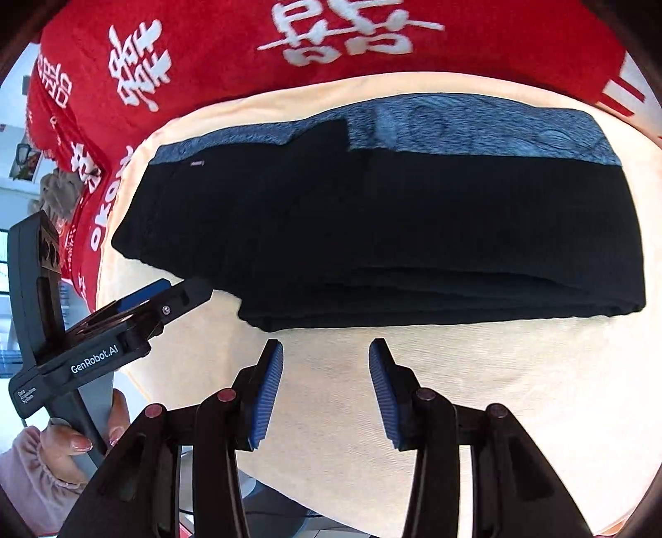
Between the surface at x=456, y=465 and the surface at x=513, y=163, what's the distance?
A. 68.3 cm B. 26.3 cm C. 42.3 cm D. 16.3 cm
D

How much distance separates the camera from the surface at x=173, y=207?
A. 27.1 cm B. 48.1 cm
A

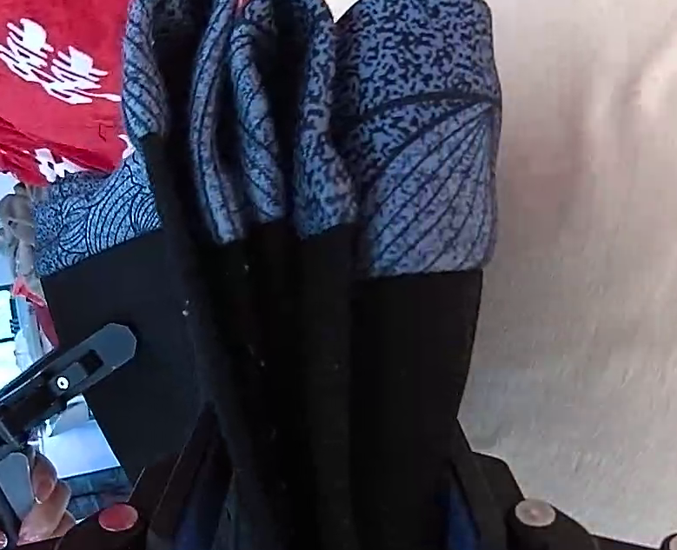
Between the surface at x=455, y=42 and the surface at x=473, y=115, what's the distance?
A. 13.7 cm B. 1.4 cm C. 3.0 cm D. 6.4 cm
B

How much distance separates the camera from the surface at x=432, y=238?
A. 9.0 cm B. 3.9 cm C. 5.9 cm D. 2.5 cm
A

